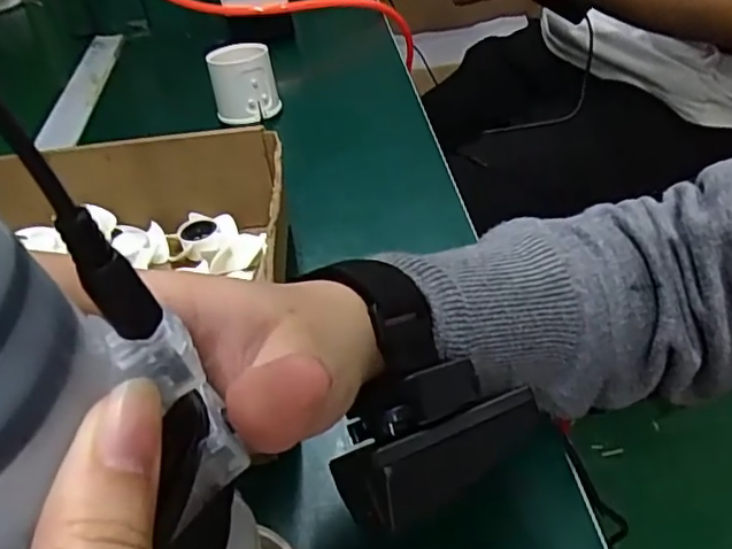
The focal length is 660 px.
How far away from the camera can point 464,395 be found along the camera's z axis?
21.7 centimetres

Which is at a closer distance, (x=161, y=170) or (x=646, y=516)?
(x=161, y=170)

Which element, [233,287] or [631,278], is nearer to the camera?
[233,287]

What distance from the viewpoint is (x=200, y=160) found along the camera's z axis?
0.410 m

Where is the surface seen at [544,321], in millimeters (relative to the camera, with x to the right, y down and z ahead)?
(72, 19, 265)

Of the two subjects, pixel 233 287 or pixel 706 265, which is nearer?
pixel 233 287

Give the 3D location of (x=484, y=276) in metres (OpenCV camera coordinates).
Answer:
(0.046, 0.001, 0.257)

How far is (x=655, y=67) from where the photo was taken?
2.601 feet

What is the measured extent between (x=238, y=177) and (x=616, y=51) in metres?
0.571

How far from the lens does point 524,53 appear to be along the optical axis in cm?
102.8

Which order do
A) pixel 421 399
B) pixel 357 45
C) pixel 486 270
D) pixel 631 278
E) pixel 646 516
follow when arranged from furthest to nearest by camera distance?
pixel 646 516 > pixel 357 45 > pixel 631 278 > pixel 486 270 > pixel 421 399

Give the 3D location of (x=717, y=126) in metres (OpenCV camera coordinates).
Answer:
(0.421, -0.177, 0.792)

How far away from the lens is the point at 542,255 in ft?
0.901

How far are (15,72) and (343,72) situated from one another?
63.9 cm

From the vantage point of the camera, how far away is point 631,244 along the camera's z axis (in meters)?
0.295

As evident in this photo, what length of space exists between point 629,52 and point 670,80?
0.199 ft

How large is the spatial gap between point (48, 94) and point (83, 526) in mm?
1213

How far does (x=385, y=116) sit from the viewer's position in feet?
2.772

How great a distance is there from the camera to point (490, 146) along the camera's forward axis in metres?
0.801

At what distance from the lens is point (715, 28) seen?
2.434 feet

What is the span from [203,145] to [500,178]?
0.481 meters

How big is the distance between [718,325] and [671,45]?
616mm

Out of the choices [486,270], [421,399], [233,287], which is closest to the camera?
[233,287]
